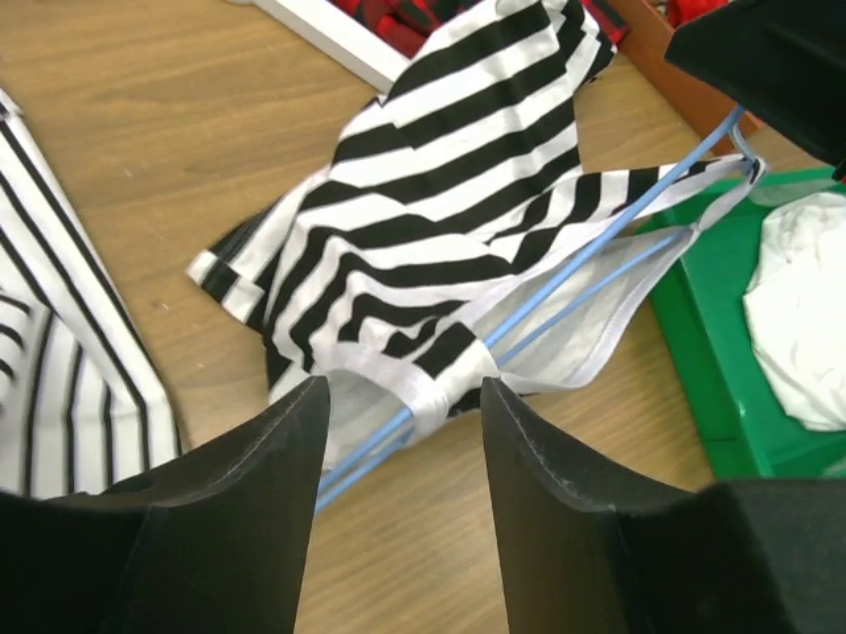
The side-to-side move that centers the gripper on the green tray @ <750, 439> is 9 inches to the right.
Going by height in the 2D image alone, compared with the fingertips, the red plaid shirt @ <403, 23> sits higher.
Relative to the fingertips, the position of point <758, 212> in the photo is higher.
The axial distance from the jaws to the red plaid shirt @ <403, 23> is 15 inches.
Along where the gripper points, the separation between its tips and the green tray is 3 inches.
